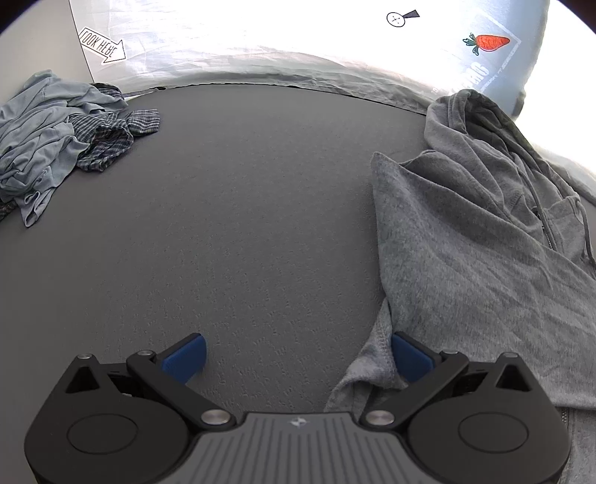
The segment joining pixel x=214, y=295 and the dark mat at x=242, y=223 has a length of 64 millimeters.
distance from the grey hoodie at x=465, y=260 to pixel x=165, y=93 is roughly 581 millimeters
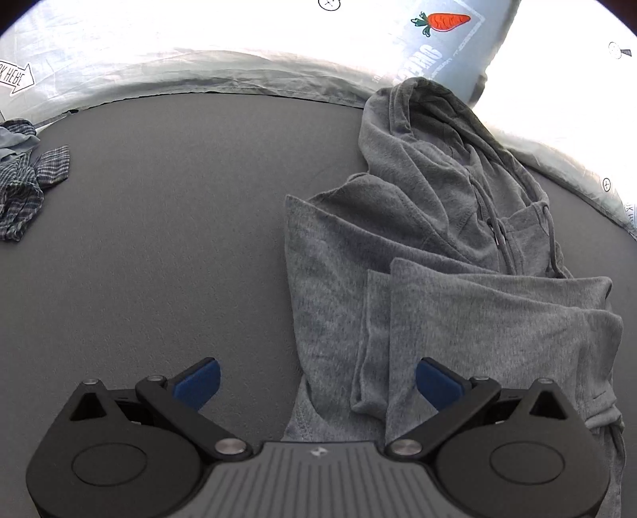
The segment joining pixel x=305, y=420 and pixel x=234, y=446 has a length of 101 millimeters.
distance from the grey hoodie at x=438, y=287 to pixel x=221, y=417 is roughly 155 millimeters
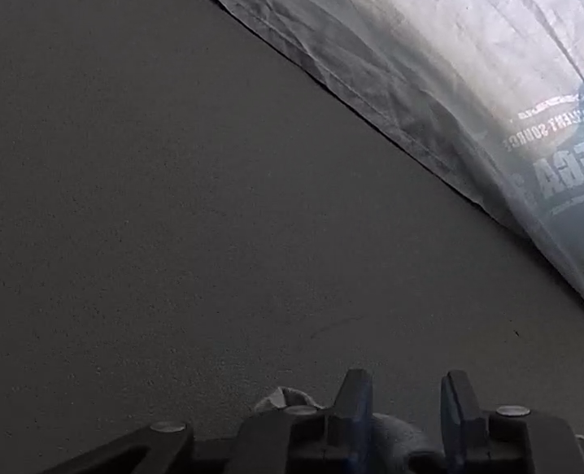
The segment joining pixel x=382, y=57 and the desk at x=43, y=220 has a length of 268 millimeters.
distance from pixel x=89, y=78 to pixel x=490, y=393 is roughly 283 millimeters
